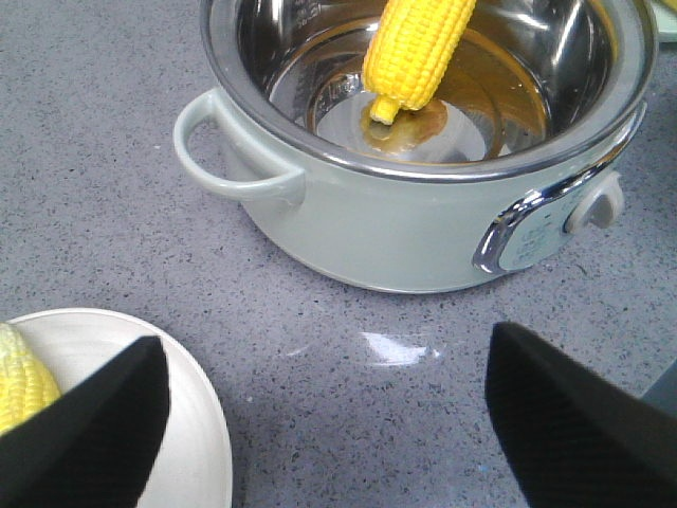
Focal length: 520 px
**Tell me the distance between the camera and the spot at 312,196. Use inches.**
10.0 inches

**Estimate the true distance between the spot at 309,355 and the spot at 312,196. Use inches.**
4.5 inches

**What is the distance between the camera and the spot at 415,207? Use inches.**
9.5 inches

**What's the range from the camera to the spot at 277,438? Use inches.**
11.7 inches

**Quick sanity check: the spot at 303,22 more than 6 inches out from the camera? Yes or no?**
yes

